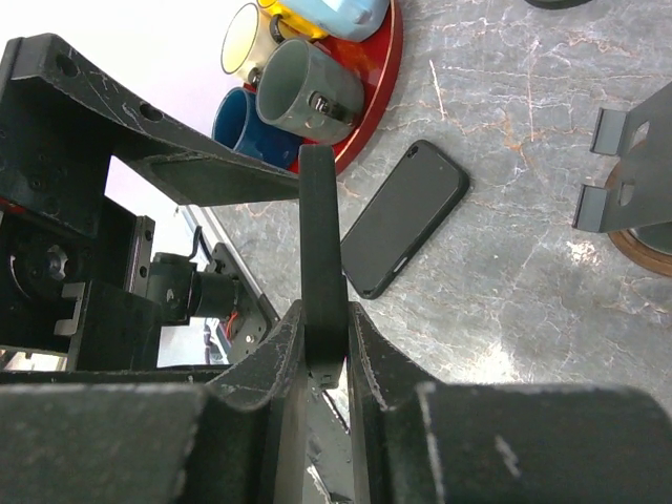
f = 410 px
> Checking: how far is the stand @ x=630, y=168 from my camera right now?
Somewhere near 203 millimeters.
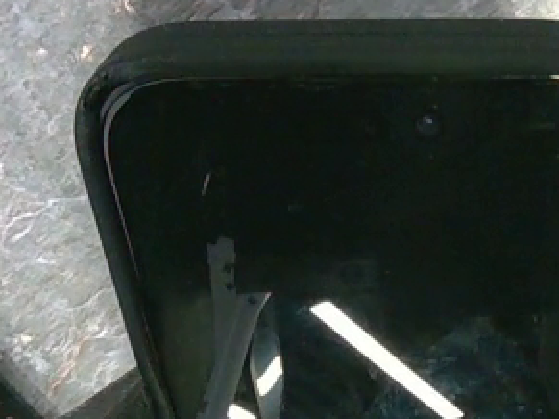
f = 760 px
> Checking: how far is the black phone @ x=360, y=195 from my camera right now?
Somewhere near 98 millimeters.
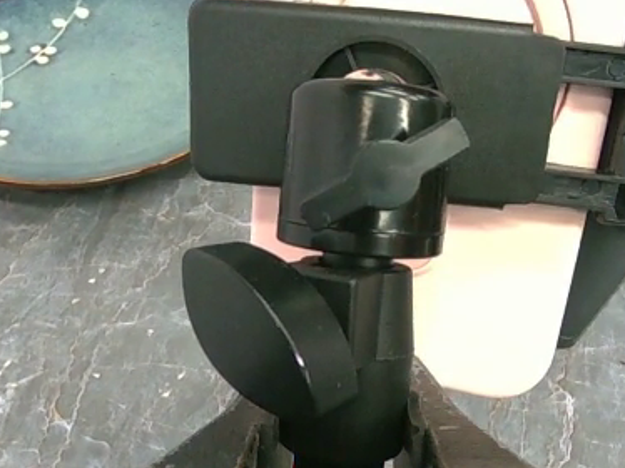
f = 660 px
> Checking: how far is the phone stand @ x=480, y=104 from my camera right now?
Somewhere near 112 millimeters.
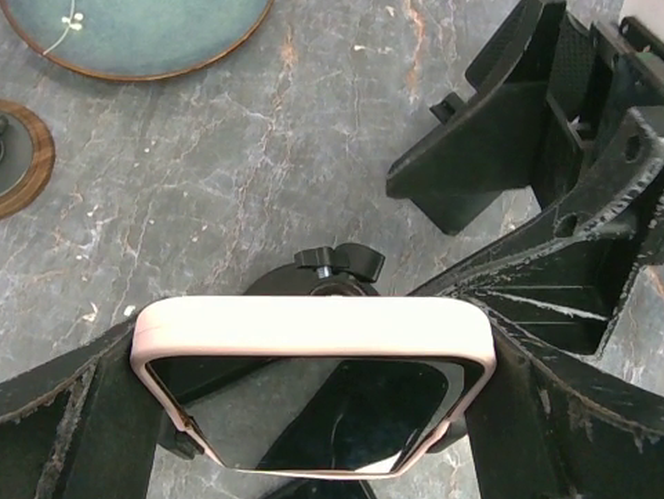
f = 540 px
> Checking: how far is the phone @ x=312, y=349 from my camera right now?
Somewhere near 105 millimeters.
